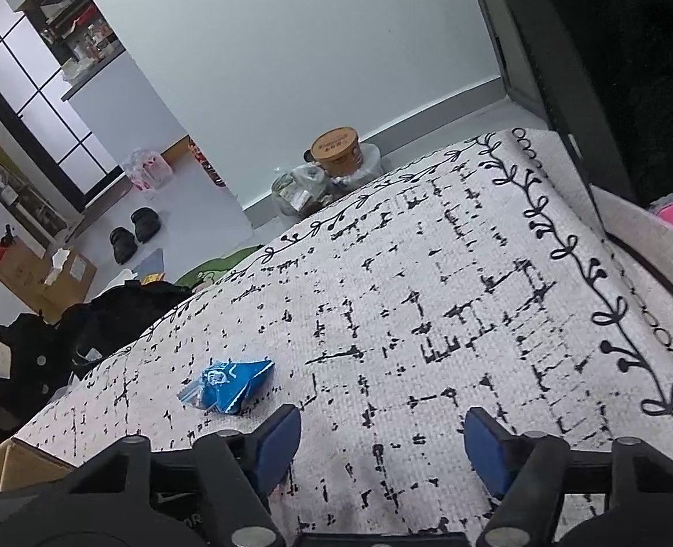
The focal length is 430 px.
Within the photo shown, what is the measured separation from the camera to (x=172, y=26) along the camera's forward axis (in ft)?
3.27

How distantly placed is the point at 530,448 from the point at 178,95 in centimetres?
129.6

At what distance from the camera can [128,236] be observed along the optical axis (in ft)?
6.00

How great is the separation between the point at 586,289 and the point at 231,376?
0.659ft

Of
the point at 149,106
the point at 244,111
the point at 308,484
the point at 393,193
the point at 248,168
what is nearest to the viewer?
the point at 308,484

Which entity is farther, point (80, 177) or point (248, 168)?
point (80, 177)

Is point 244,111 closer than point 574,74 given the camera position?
No

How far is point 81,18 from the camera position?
2030 millimetres

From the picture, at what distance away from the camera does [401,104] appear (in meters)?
1.27

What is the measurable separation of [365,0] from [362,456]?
3.957 feet

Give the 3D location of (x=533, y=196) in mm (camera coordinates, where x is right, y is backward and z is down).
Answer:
(109, -222, -45)

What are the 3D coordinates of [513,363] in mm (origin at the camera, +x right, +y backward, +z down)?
(84, -190, 42)

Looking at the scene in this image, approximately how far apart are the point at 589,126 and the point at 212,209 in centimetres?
162.0

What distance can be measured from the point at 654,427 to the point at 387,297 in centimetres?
17.0

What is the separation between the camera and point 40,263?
1.80 m

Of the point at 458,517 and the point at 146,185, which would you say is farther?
the point at 146,185

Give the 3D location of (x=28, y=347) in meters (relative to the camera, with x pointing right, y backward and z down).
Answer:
(-1.100, -1.224, 0.230)

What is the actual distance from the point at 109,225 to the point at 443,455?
2.62 metres

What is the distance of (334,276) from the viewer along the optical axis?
0.980 ft

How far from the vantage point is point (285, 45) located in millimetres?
1097

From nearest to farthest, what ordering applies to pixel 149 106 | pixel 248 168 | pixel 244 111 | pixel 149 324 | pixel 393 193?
pixel 393 193, pixel 149 324, pixel 244 111, pixel 248 168, pixel 149 106

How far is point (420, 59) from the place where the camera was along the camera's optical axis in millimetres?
1178

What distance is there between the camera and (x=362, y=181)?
1188 millimetres
